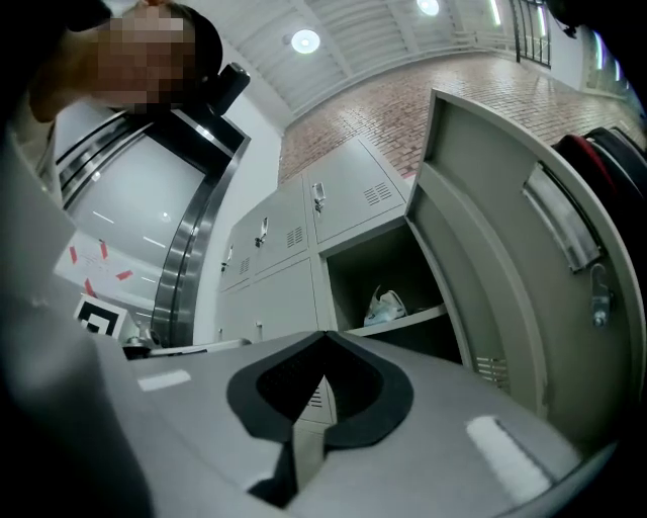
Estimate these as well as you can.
Distance of the surface at (382, 324) from the lens? Answer in a sentence.
=> Its depth is about 0.311 metres.
distance the surface at (385, 273) and the surface at (332, 171)
Answer in a sentence.
=> I get 0.428 metres.
Guess how far the surface at (452, 198) is from the lens. Answer in a sentence.
=> The camera is 0.167 metres from the surface at (452, 198).
Looking at this photo, is the surface at (303, 276) or the surface at (332, 171) farther from where the picture was taken? Tell me briefly.
=> The surface at (332, 171), by depth.
Estimate how far from the lens the surface at (215, 137) is. Tell me briefly.
=> Looks like 1.197 metres.
